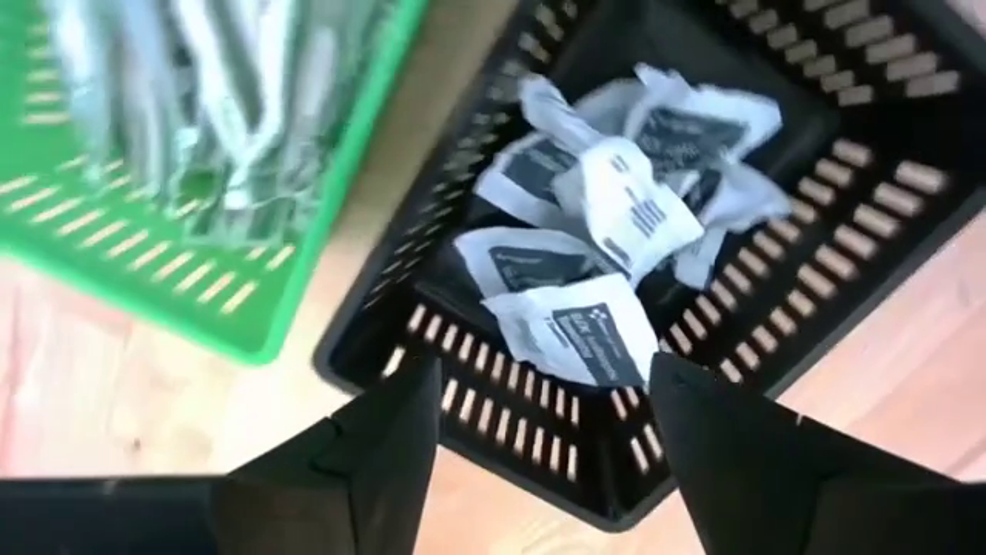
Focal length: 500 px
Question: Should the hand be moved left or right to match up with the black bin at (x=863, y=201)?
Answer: The black bin at (x=863, y=201)? right.

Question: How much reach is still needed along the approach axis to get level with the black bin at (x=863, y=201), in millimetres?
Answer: 37 millimetres along the approach axis.

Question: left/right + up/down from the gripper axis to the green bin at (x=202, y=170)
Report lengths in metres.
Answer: It's 0.098 metres to the left and 0.037 metres up.

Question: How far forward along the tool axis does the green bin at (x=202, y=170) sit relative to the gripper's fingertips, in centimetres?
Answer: Approx. 5.3 centimetres.

